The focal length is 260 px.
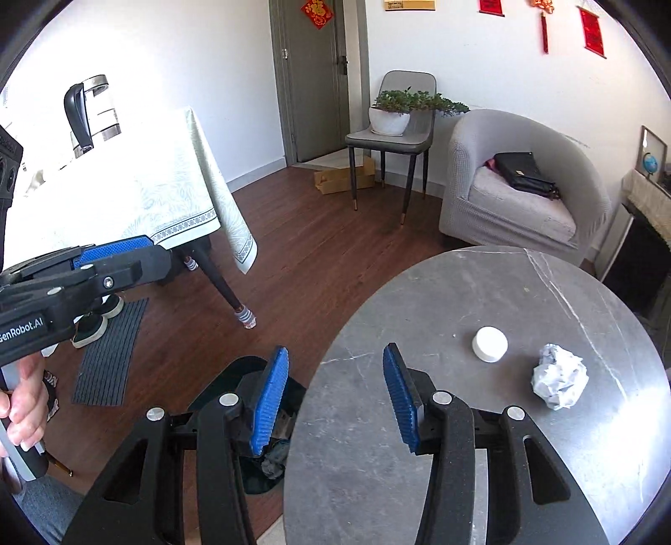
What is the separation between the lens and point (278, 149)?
6.695 feet

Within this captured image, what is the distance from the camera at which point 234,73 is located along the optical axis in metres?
1.347

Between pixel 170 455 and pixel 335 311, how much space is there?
85.8 centimetres

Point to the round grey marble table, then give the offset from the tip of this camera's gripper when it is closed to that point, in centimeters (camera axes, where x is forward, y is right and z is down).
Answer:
(370, 433), offset (2.0, 2.3, 6.4)

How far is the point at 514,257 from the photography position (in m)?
0.273

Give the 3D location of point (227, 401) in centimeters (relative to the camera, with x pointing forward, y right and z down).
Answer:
(7.3, -3.5, 3.9)

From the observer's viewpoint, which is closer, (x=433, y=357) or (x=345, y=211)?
(x=433, y=357)

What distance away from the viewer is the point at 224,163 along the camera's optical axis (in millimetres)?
1721

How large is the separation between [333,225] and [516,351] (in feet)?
4.033

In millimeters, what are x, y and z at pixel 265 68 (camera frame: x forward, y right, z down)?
(1498, -564, -1752)

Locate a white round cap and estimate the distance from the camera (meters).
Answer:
[490,344], 0.179 meters

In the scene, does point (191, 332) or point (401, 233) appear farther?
point (401, 233)

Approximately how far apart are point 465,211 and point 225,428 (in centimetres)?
105.7

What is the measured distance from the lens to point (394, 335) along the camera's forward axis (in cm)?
20.7

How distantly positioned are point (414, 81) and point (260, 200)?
1.276 m

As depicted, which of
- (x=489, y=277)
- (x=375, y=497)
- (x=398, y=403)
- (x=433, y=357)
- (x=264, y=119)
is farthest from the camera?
(x=264, y=119)

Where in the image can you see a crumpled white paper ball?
(559, 380)

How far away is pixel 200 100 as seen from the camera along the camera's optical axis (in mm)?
1288

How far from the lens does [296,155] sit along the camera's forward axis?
218.3 cm

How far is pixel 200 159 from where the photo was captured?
17.63 inches
